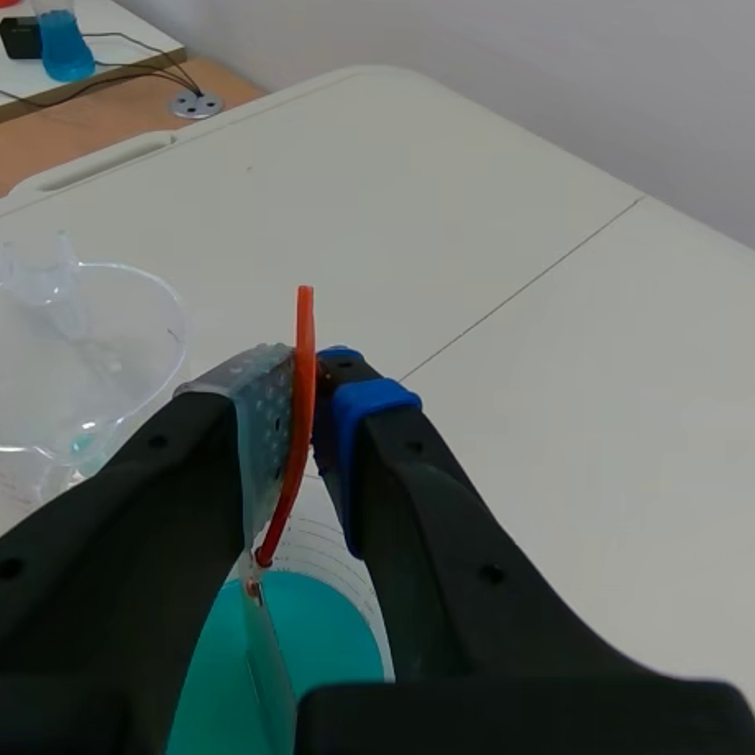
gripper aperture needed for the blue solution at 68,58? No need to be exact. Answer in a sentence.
The real width of the blue solution at 68,58 is roughly 6 cm.
